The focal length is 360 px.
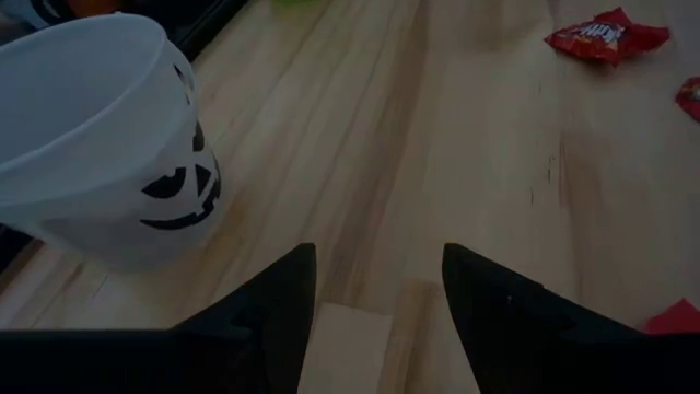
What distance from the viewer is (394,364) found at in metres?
0.182

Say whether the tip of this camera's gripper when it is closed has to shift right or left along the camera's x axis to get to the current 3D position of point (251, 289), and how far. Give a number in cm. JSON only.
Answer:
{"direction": "left", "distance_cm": 3.1}

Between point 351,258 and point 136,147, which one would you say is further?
point 351,258

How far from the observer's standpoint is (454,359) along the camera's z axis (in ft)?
0.587

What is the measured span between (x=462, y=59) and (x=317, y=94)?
0.139 metres

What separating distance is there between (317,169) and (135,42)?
146 millimetres

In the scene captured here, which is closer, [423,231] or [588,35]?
[423,231]

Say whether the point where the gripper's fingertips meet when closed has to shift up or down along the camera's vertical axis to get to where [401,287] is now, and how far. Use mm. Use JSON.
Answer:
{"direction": "down", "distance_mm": 31}

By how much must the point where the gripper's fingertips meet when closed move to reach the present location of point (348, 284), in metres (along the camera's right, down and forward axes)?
(-0.013, 0.031, 0.103)

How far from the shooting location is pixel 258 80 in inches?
14.34

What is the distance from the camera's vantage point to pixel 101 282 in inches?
9.54

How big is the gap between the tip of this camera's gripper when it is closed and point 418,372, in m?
0.099

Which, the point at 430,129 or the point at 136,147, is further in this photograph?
the point at 430,129

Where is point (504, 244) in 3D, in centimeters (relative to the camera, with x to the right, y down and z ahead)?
(9.1, 2.6, 21.2)

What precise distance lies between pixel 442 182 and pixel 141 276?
0.217 meters

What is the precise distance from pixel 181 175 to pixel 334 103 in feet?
0.513

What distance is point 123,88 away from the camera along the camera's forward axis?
0.248m

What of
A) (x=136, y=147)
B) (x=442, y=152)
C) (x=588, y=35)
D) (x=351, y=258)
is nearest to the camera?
(x=136, y=147)

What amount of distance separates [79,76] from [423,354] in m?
0.285

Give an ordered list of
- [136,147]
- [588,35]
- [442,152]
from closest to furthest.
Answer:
[136,147] < [442,152] < [588,35]

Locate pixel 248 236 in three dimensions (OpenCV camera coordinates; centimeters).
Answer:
(-7.2, 2.5, 24.6)

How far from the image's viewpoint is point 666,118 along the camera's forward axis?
9.83 inches

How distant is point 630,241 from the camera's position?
7.89 inches

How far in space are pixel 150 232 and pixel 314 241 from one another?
0.102 metres

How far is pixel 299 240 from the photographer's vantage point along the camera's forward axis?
0.237 meters

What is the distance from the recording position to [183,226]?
23.3 cm

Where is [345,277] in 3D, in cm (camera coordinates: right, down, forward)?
(-0.5, 4.7, 21.6)
